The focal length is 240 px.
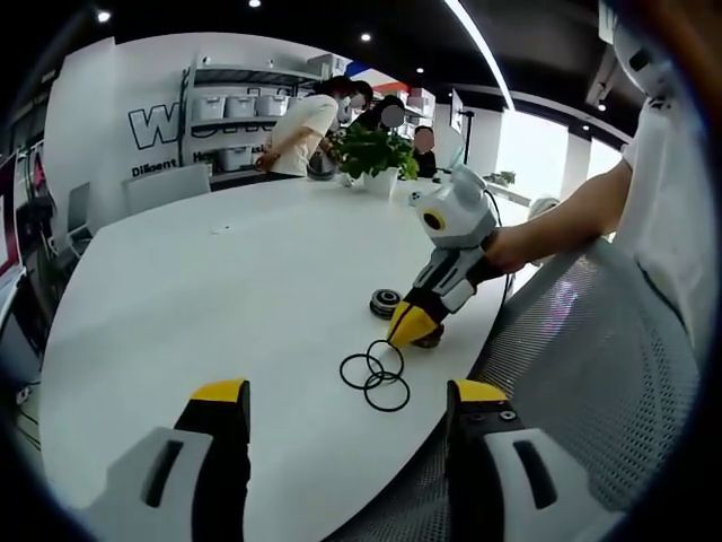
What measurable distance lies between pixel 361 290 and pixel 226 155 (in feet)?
7.713

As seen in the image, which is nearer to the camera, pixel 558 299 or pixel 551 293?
pixel 558 299

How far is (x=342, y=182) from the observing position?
1.092 meters

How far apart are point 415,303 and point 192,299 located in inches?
12.03

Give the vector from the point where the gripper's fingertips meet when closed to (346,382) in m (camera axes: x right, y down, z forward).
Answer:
(-0.013, 0.043, 0.096)

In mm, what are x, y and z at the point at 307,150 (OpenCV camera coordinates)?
(-301, -762, 1297)

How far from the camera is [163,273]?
335 mm

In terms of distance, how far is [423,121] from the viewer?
4.103 metres

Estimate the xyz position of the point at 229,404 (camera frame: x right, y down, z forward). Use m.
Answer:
(-0.053, 0.054, 0.079)

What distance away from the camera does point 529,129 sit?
11.469 ft

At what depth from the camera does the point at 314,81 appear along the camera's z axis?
210.6 centimetres

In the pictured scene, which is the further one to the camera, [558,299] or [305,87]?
[305,87]

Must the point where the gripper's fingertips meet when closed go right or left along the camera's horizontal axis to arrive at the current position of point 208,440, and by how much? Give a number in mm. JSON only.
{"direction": "left", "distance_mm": 53}

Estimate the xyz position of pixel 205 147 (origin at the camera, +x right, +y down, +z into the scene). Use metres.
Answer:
(-1.666, -1.415, 1.968)

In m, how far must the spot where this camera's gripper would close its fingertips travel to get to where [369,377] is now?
0.109

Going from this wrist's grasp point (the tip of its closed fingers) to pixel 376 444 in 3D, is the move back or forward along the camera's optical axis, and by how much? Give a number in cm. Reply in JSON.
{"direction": "forward", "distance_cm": 4.3}

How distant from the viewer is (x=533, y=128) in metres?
3.427

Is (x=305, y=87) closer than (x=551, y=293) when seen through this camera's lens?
No

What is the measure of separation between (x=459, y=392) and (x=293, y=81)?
3.139 m

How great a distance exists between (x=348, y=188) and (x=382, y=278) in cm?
80.0

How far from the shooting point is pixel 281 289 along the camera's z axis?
1.094ft

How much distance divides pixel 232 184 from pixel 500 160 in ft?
17.290

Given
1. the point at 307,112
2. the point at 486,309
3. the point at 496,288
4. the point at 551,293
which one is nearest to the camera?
the point at 551,293

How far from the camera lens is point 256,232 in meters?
0.516

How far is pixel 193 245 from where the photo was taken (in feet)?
1.443

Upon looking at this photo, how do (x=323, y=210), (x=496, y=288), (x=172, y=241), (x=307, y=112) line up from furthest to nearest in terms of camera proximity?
(x=307, y=112) → (x=323, y=210) → (x=172, y=241) → (x=496, y=288)

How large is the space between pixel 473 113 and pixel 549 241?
7.173 feet
